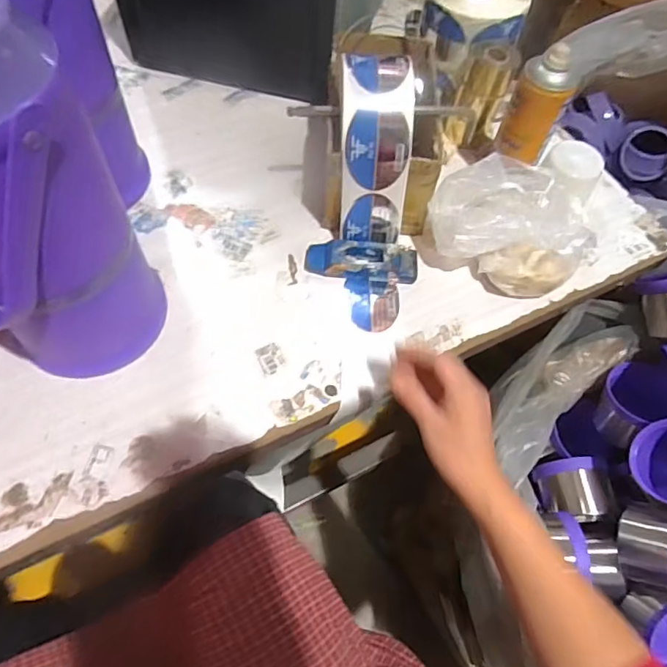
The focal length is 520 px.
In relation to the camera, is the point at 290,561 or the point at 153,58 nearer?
the point at 290,561

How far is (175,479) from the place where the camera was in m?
0.50

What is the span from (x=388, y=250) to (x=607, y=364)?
365 millimetres

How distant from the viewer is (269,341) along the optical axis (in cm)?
57.8

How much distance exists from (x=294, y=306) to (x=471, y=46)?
41.7cm

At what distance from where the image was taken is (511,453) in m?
0.63

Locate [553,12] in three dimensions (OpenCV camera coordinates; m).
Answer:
(0.545, -0.795, 1.300)

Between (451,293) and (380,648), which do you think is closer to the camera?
(380,648)

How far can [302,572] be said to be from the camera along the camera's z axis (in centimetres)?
45.8

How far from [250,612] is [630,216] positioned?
673mm

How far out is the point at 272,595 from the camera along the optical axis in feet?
1.39

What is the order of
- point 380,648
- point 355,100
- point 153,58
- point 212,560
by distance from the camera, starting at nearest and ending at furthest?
point 212,560, point 380,648, point 355,100, point 153,58

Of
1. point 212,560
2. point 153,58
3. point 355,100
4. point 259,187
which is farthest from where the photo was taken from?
point 153,58

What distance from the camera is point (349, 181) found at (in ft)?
1.92

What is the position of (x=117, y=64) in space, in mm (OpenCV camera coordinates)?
(-336, -418, 802)

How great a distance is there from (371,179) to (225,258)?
0.656ft

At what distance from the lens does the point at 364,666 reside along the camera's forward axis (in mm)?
454

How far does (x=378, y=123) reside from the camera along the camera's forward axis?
54.4cm

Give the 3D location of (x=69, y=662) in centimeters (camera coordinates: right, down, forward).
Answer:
(-25.7, 32.1, 49.4)

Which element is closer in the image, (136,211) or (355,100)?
(355,100)

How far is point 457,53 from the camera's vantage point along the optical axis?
2.315 feet

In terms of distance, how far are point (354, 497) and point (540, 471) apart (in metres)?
0.47

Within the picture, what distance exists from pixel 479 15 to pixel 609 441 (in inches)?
23.94
